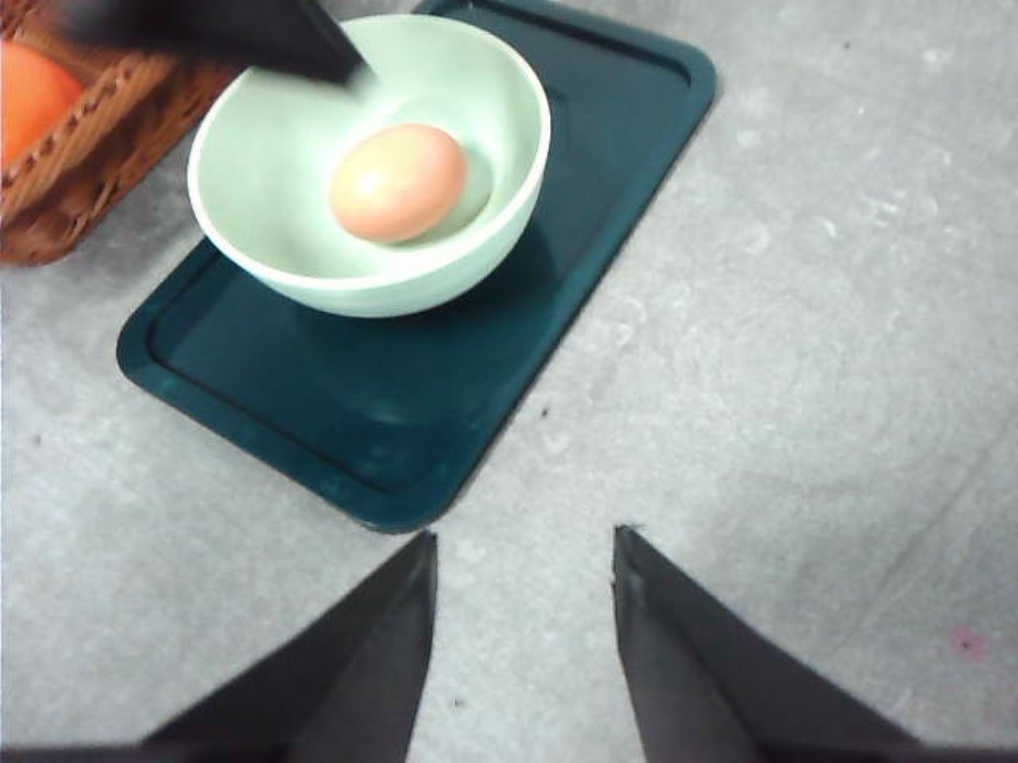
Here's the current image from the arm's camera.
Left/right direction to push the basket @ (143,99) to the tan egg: right.
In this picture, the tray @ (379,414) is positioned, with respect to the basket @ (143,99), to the right.
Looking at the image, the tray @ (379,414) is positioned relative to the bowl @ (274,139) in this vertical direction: down.
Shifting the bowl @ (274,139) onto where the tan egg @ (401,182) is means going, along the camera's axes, 5 centimeters right, 2 centimeters down and 1 centimeter back.
